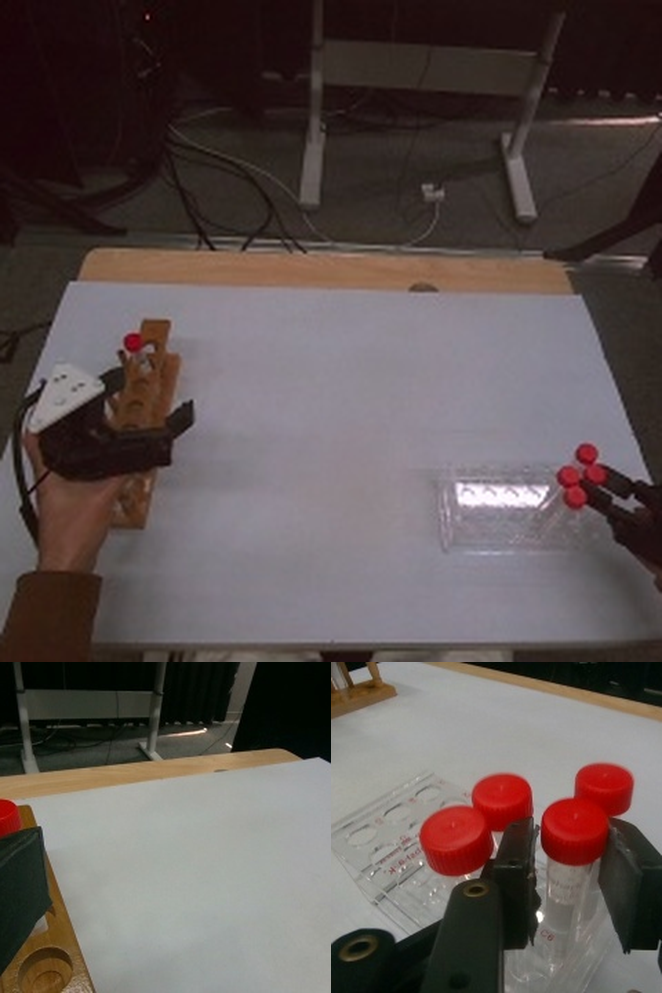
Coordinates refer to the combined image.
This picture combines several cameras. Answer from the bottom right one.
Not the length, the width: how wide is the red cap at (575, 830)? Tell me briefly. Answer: The width across the red cap at (575, 830) works out to 0.7 inches.
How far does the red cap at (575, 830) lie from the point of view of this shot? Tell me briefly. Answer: The camera sees the red cap at (575, 830) at a depth of 3.2 inches.
